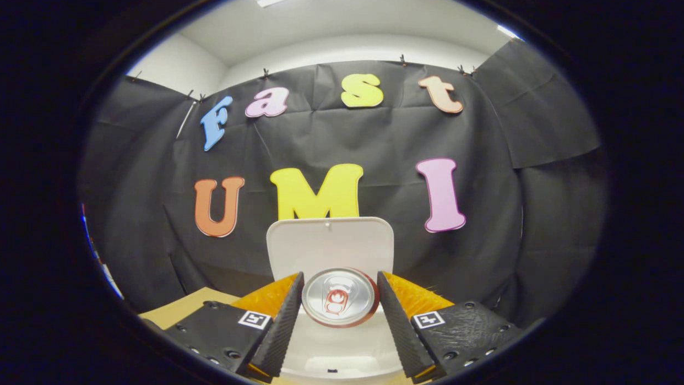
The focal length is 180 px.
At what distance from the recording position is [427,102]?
61.9 cm

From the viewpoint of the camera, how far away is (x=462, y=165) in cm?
55.9

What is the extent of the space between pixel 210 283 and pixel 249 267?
34.8cm

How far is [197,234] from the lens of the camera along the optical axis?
0.599m

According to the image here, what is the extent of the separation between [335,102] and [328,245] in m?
0.681

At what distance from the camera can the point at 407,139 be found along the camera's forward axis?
0.618 m

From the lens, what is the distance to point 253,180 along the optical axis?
2.121 ft

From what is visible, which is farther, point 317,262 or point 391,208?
point 391,208

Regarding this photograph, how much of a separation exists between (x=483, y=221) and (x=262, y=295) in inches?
30.05

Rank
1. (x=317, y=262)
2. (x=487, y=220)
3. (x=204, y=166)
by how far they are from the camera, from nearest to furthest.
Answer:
(x=317, y=262) → (x=487, y=220) → (x=204, y=166)

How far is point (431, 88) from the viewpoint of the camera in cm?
61.5

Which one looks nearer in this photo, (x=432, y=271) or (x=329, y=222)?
(x=329, y=222)

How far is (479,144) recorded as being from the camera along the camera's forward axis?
1.812ft

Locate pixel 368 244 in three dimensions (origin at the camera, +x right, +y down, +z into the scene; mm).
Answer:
(38, 85, 246)

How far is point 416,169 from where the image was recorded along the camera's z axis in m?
0.592

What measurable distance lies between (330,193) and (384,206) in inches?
7.62

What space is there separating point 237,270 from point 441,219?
833 millimetres

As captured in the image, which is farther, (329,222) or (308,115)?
(308,115)

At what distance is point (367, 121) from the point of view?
0.646 m

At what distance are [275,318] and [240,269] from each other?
70.4 centimetres

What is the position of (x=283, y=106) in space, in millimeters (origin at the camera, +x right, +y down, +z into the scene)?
(-266, -449, 692)

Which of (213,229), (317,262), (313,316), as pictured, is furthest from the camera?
(213,229)

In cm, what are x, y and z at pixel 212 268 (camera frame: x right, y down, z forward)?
(-60.5, 39.3, 57.9)
